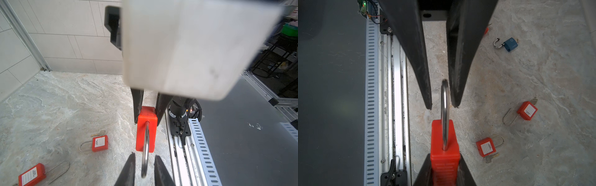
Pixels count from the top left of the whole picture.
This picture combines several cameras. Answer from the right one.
Query: How far forward, along the gripper's axis, is the blue padlock @ 510,44 from the tips of the jaws?
Result: Roughly 34.8 centimetres ahead of the tips.
Query: Which way, and how far, should the hand shift sideways to be centered on the blue padlock @ 510,44?
Result: 25.0 centimetres to the right or so.
Query: For the next grasp on the key @ 490,158, shift left or shift right?
Result: right
Query: Q: Based on the wrist camera image, which vertical direction must the end effector shift to point directly at the blue padlock @ 510,44?
Result: Looks like up.
Query: I want to know how far the key @ 490,158 is from the camera.
Result: Roughly 32.7 centimetres from the viewpoint.
